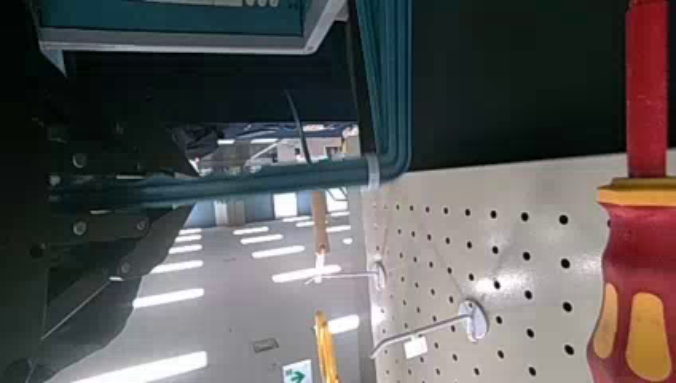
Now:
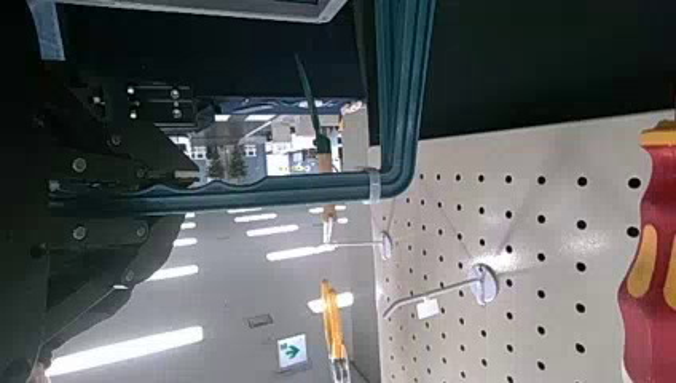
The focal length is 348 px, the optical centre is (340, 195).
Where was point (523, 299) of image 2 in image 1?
[513, 337]
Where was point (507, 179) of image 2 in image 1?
[492, 214]
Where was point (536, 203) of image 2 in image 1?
[521, 239]
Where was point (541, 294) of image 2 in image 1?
[530, 333]
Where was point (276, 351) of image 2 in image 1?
[281, 377]
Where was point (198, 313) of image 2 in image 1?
[200, 339]
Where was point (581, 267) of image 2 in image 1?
[567, 307]
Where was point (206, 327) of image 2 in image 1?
[210, 353]
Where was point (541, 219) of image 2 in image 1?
[526, 256]
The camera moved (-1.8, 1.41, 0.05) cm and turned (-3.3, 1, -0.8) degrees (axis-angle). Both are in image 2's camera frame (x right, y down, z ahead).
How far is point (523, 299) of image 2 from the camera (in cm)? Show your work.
Same point in image 1: (513, 337)
Lens distortion: small
With the camera's turn undone = (513, 337) rotated by (3.3, -1, 0.8) degrees = (500, 315)
Shift in x = 500 - 523 = -23 px
Pixels from centre = 500 - 340 = 160 px
Depth = (focal length * move right - pixels from centre * move ahead) / shift = (348 * (-1.8) - 160 * 0.05) / (-23) = (-626.4 - 8) / (-23) = -634.4 / (-23) = 27.6 cm
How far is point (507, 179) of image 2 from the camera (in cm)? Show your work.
Same point in image 1: (492, 214)
Lens distortion: small
With the camera's turn undone = (492, 214) rotated by (3.3, -1, 0.8) degrees = (484, 196)
Shift in x = 484 - 507 = -23 px
Pixels from centre = 484 - 340 = 144 px
Depth = (focal length * move right - pixels from centre * move ahead) / shift = (348 * (-1.8) - 144 * 0.05) / (-23) = (-626.4 - 7.2) / (-23) = -633.6 / (-23) = 27.5 cm
